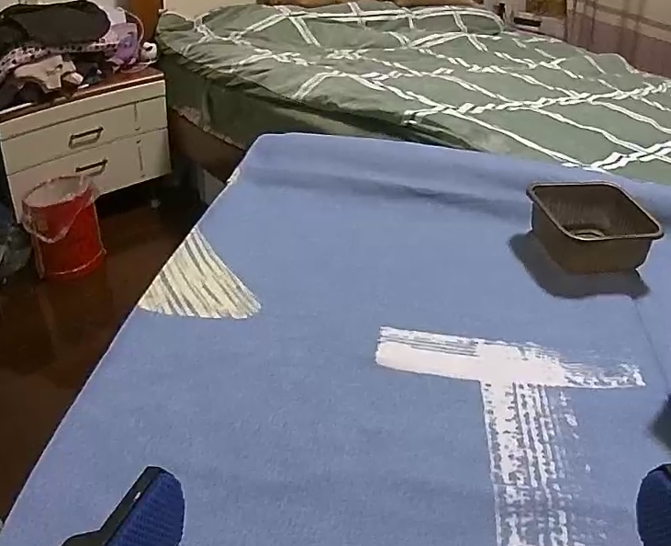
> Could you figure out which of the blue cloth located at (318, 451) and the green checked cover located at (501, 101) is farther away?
Probably the green checked cover.
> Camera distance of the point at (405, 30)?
It's roughly 194.8 cm from the lens.
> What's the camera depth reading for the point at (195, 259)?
28.8 cm.
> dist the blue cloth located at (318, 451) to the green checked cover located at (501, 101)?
Just about 124.9 cm.
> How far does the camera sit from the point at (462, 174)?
It's 36.8 cm away.
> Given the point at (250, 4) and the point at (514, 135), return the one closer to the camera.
The closer one is the point at (514, 135).
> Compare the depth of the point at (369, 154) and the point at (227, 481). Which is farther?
The point at (369, 154) is the more distant one.
